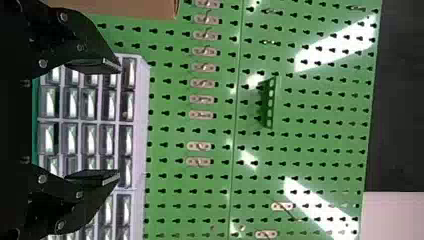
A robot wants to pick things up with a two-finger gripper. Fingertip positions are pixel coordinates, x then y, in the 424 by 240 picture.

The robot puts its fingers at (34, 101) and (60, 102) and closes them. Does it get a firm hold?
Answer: Yes

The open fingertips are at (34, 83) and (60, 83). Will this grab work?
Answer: No

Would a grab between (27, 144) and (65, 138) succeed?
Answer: Yes

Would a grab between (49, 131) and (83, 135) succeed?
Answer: No

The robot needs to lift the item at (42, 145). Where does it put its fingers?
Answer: [[32, 139], [59, 138]]

